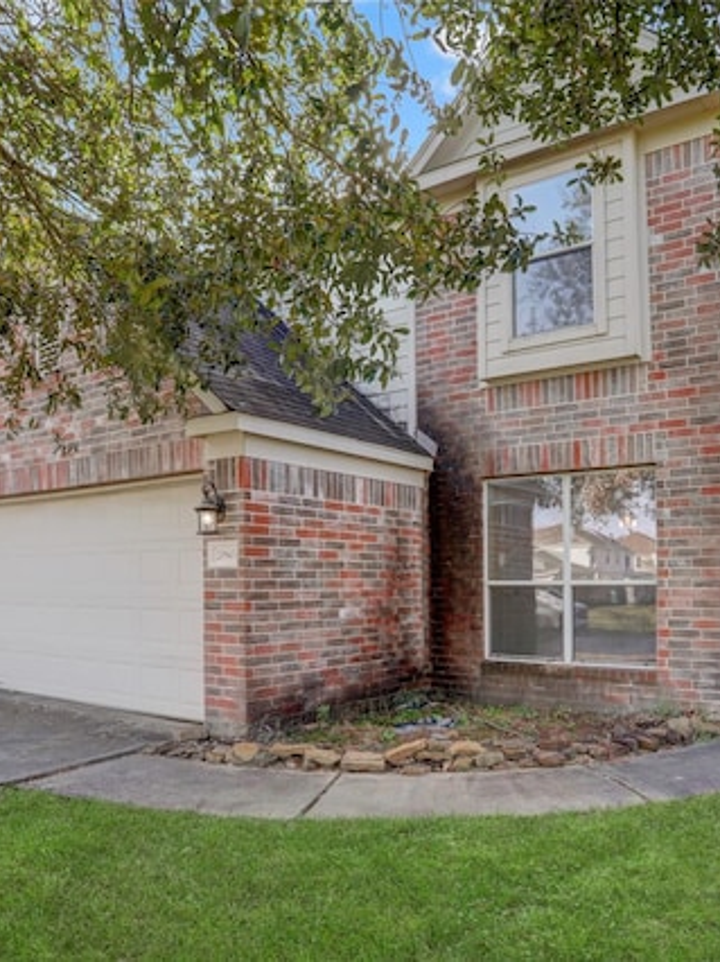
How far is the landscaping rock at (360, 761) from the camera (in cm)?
569.5
